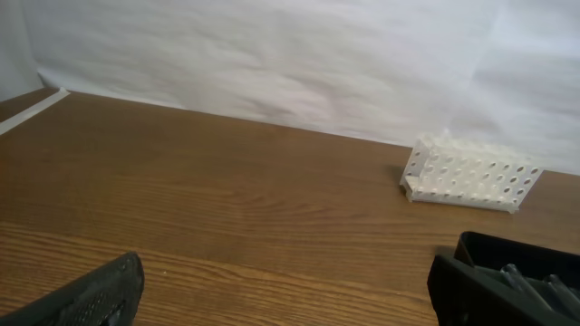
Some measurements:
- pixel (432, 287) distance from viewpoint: 9.2 cm
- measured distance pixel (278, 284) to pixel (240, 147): 29.1 cm
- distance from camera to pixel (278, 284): 29.4 cm
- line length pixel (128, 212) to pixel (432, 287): 35.2 cm
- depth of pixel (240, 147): 53.1 cm
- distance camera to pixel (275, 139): 57.7 cm
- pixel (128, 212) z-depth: 35.4 cm
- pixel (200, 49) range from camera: 57.5 cm
